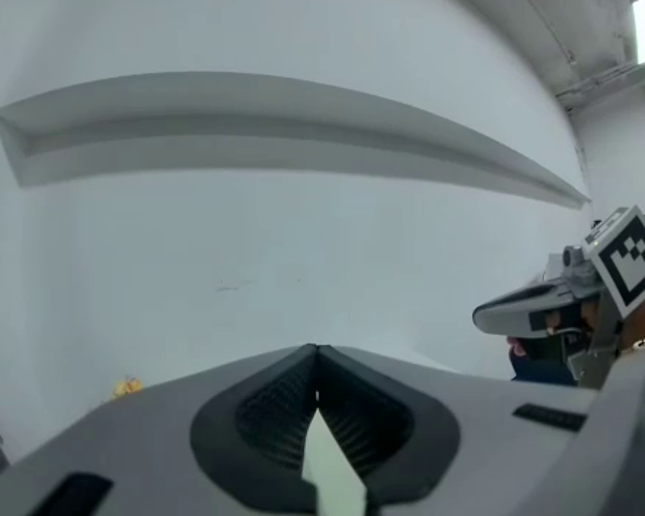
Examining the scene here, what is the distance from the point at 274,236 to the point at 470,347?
898 mm

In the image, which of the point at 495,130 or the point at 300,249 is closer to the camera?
the point at 300,249

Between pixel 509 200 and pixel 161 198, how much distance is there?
1.500m

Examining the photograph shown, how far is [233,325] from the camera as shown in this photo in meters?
0.477

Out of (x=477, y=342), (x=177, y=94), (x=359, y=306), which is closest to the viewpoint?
(x=177, y=94)

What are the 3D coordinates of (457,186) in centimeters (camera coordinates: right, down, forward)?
(54.0, -27.8, 78.3)

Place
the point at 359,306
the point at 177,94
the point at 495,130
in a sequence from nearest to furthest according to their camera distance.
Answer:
the point at 177,94 < the point at 359,306 < the point at 495,130

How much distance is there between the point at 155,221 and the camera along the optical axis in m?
0.412

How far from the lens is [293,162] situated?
1.748 ft

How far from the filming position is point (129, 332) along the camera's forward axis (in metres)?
0.385

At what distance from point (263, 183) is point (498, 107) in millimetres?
1084

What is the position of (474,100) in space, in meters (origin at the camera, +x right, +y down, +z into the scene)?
(0.593, -0.590, 0.633)

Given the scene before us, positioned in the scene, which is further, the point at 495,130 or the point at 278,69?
the point at 495,130

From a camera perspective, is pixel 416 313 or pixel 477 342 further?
pixel 477 342

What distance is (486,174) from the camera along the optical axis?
2.906ft

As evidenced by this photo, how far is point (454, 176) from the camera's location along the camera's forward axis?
778 millimetres

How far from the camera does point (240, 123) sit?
47.8 centimetres

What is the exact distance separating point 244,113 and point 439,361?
3.317 ft

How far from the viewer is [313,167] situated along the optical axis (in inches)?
21.83

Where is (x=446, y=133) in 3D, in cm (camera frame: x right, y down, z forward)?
(43.3, -41.9, 63.9)

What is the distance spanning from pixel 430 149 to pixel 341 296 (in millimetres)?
635

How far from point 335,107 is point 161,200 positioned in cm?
48.1

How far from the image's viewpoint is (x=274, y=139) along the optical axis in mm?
513
